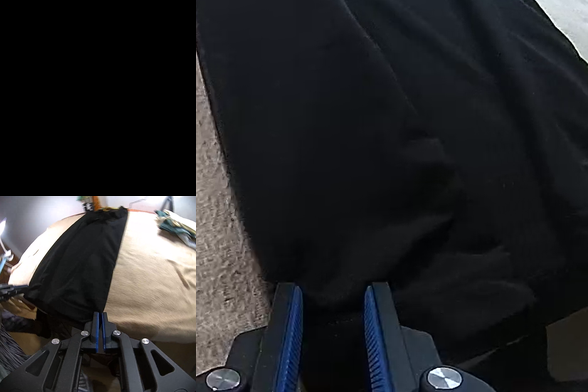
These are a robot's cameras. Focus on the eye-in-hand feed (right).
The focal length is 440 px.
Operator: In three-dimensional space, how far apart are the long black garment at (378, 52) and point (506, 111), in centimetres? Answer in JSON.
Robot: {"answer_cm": 7.1}
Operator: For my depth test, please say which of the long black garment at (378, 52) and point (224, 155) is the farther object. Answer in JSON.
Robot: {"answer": "long black garment at (378, 52)"}
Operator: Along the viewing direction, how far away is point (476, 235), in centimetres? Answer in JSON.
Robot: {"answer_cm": 17.1}
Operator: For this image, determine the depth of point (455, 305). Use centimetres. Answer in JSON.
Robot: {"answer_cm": 15.4}
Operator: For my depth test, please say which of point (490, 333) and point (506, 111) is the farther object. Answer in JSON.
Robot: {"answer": "point (506, 111)"}
